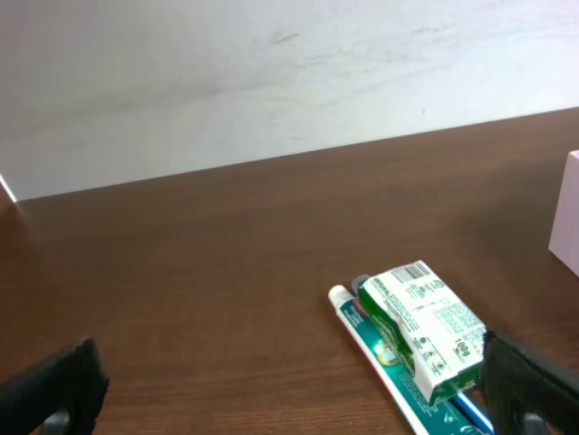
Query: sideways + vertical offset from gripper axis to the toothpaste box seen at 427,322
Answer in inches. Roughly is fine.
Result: right: 3 and down: 4
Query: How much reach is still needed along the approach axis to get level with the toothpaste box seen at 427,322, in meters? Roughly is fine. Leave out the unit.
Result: 0.12
